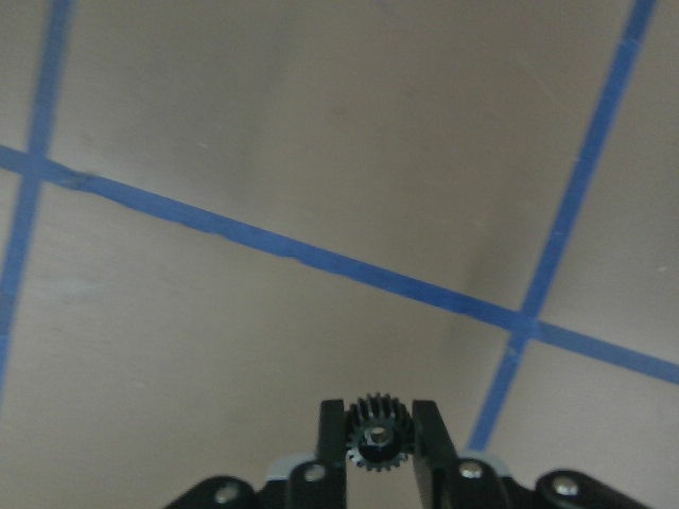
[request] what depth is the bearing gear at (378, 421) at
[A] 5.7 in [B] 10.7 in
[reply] A
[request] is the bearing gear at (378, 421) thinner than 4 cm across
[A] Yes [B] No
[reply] A
